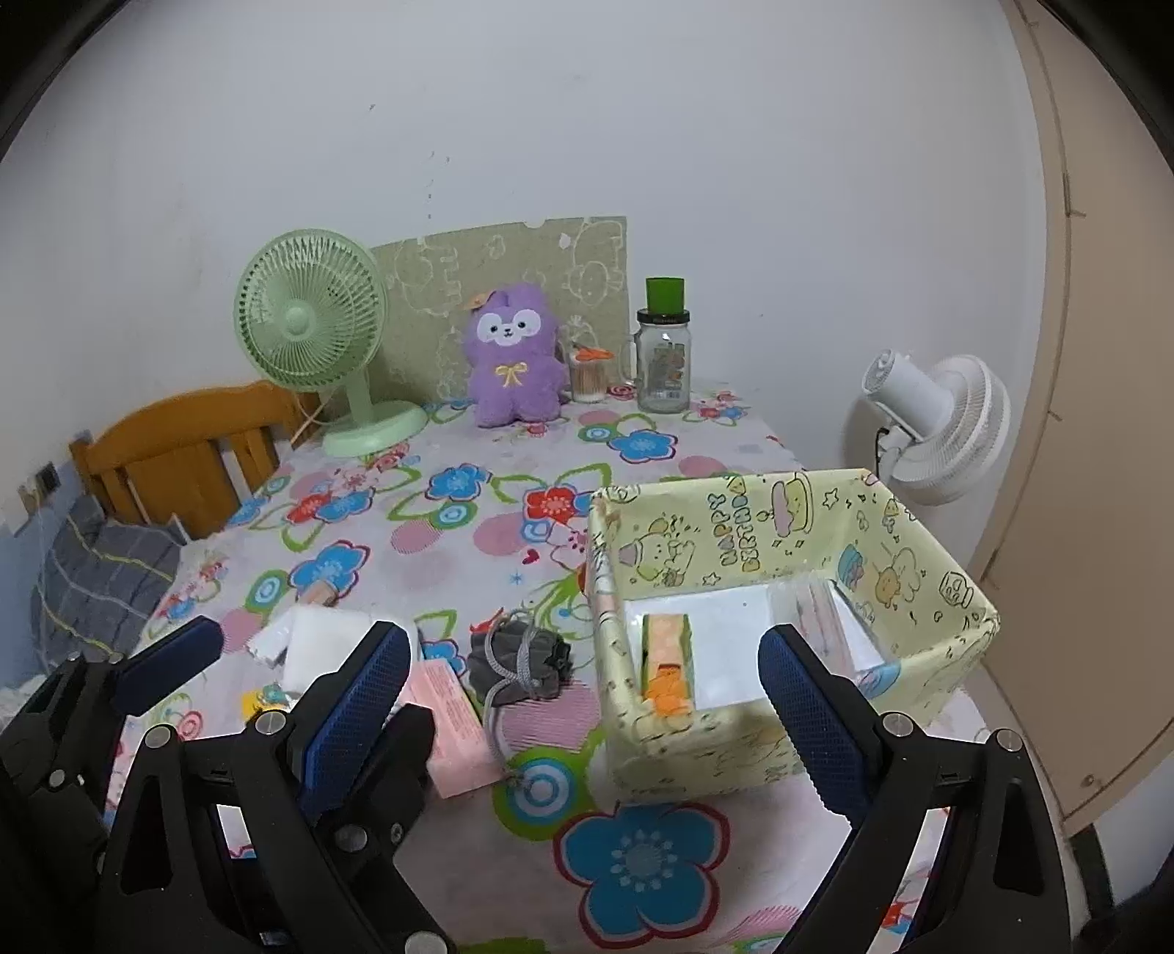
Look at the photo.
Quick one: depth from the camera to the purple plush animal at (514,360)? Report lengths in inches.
23.1 in or so.
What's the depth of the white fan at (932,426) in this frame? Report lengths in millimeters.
Approximately 580 mm.
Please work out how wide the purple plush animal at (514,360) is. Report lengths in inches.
Something like 5.1 in.
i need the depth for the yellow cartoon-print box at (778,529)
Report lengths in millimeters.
278 mm from the camera.
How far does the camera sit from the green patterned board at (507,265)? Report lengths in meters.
Somewhere near 0.625 m.
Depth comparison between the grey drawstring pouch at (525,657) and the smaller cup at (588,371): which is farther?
The smaller cup, it's more distant.
